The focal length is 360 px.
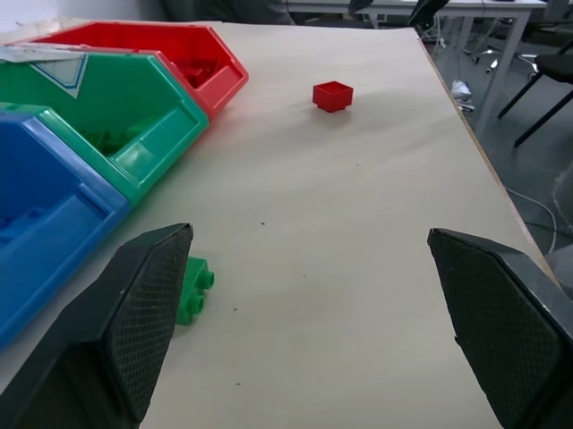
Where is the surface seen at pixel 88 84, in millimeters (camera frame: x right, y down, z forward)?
(-156, -105, 279)

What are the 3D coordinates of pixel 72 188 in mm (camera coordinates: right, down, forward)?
(-108, -14, 179)

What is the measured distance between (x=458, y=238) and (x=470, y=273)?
0.01m

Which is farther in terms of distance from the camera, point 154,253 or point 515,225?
point 515,225

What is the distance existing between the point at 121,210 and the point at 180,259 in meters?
0.12

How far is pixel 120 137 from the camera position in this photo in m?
0.29

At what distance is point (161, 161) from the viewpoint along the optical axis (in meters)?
0.23

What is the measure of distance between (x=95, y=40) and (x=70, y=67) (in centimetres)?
12.6

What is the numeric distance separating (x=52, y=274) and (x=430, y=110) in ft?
1.21

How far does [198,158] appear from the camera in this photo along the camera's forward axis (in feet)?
0.95

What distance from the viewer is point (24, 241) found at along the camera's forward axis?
0.15 m

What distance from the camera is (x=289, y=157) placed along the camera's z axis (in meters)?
0.29

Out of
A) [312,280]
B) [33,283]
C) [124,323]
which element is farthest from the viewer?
[312,280]

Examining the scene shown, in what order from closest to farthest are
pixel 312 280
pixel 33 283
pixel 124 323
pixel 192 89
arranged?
pixel 124 323
pixel 33 283
pixel 312 280
pixel 192 89

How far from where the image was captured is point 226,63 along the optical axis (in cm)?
36.6

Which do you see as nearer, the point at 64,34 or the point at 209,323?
the point at 209,323

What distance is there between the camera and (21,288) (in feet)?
0.47

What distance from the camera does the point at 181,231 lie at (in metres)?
0.09

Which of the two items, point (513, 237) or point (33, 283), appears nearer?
point (33, 283)

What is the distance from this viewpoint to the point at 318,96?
37.4 cm

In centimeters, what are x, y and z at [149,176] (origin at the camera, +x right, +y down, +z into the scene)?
(-8.2, -2.4, 21.5)

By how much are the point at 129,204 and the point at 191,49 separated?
0.788 feet

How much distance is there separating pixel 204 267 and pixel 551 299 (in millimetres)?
146
